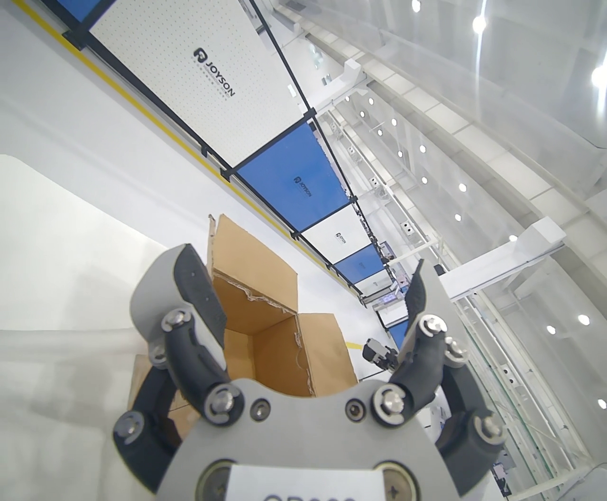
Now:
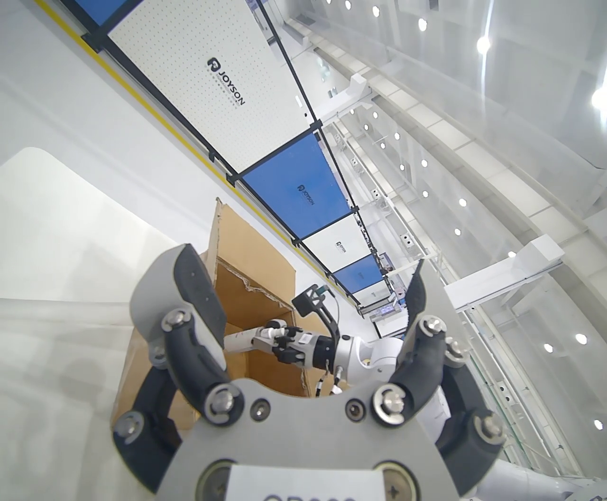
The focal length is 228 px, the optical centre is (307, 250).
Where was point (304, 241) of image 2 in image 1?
[303, 233]
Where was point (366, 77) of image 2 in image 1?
[361, 62]
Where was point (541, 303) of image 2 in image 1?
[544, 286]
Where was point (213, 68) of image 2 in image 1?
[200, 59]
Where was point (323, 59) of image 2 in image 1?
[315, 45]
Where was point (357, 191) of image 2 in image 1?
[355, 181]
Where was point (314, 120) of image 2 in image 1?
[307, 109]
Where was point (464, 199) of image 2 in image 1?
[463, 183]
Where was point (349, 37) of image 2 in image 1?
[341, 21]
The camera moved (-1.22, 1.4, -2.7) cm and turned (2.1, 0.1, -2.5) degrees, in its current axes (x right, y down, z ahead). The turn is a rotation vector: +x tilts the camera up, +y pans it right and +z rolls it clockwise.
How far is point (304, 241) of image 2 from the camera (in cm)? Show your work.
In image 1: (303, 233)
Lens distortion: small
With the camera's turn undone = (303, 233) rotated by (-2.1, -0.1, 2.5) degrees = (303, 241)
Shift in x = 303 - 304 = -1 px, too small to triangulate
Depth by eye ~ 358.4 cm
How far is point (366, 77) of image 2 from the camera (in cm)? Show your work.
In image 1: (361, 62)
Lens distortion: too large to triangulate
Depth by eye ~ 627.1 cm
